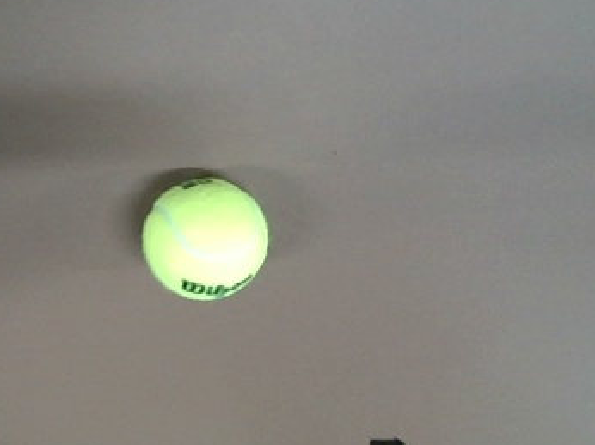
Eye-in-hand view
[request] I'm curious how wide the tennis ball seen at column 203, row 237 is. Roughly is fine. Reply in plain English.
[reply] The tennis ball seen at column 203, row 237: about 3 inches.
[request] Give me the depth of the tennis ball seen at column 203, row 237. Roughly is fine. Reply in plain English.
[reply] About 14 inches from the camera.
